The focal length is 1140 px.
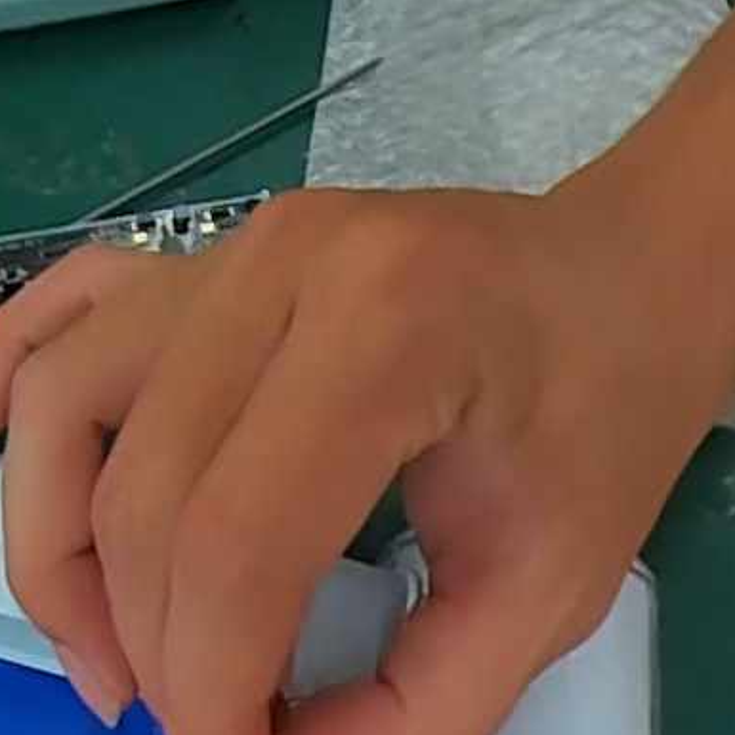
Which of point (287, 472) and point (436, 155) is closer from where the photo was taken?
point (287, 472)

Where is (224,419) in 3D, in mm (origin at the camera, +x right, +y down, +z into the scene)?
(-19, 7, 154)

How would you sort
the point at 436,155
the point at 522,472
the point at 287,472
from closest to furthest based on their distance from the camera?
1. the point at 287,472
2. the point at 522,472
3. the point at 436,155

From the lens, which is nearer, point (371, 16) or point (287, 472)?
point (287, 472)

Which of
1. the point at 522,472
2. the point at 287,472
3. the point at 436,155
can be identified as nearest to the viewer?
the point at 287,472

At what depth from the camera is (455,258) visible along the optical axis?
0.492ft

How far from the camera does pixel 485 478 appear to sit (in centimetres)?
16.1

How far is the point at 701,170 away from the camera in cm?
22.1

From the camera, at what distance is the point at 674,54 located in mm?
347

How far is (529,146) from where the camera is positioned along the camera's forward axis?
1.087ft

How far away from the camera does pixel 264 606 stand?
0.471 feet

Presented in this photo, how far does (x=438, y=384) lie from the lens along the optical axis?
0.15 meters

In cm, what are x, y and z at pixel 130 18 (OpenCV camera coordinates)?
(-7.4, -10.9, 34.6)

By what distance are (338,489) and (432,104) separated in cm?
21.2

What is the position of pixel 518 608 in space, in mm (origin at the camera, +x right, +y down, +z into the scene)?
(22, 35, 168)

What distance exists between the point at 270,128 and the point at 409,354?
195mm

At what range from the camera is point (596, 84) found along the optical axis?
34.5 cm

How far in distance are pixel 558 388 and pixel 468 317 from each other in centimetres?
1.8

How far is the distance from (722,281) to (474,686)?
0.262 feet

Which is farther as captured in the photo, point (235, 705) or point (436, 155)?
point (436, 155)

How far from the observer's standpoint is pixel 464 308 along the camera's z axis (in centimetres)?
14.9

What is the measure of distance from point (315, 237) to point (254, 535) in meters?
0.04

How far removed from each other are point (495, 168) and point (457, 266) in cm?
18.2
